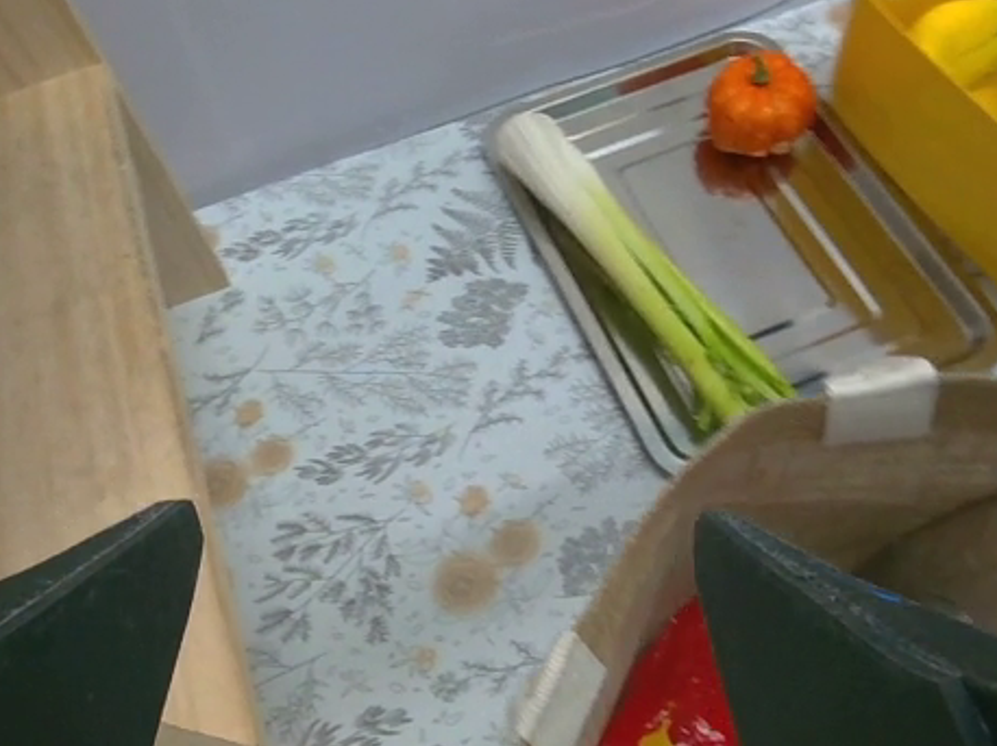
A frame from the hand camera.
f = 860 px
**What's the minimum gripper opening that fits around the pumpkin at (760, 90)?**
Approx. 77 millimeters.

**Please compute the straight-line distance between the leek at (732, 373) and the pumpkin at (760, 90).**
Approx. 223 millimeters.

